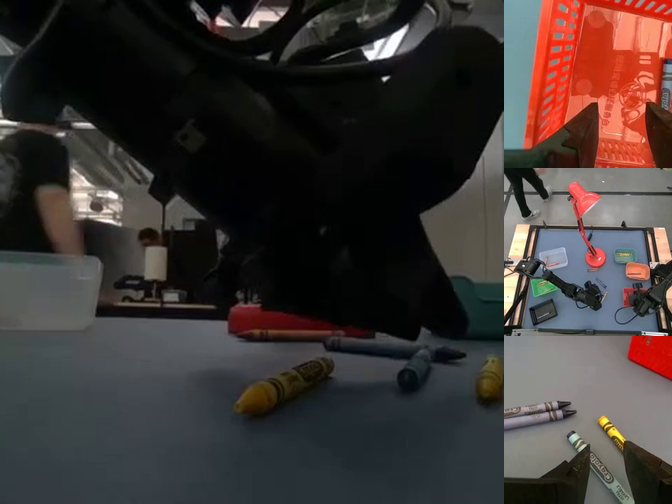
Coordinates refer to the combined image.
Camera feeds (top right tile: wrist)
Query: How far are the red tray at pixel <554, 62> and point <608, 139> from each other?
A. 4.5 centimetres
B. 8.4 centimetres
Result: B. 8.4 centimetres
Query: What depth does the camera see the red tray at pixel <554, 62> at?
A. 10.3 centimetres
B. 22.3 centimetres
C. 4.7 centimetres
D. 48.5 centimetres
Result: A. 10.3 centimetres
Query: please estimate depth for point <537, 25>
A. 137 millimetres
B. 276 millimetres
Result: A. 137 millimetres
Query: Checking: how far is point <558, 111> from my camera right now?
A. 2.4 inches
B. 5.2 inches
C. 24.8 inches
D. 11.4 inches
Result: B. 5.2 inches
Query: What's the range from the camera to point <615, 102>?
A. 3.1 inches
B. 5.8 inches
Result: B. 5.8 inches
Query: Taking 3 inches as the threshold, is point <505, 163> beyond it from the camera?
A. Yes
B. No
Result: B. No
